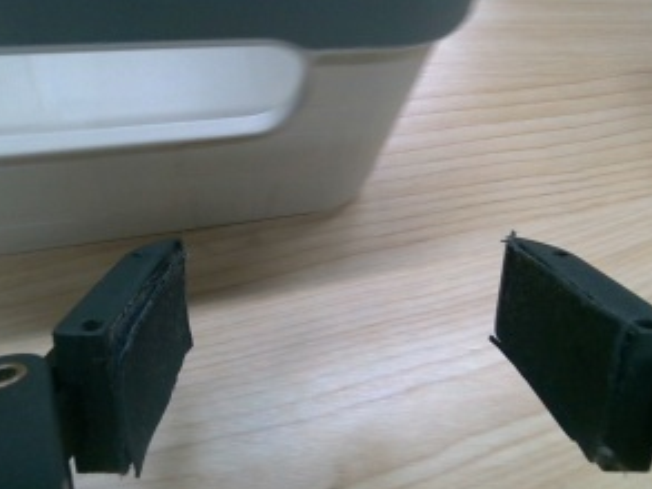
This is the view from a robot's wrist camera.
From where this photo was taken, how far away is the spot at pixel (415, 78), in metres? 0.136 m
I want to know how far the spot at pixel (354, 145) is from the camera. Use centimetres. 14.8 cm
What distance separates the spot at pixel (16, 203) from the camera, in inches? 4.9 in
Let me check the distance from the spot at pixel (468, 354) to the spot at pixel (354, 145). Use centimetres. 7.6 cm
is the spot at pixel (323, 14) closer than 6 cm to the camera Nope
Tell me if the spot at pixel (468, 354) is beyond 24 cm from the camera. Nope
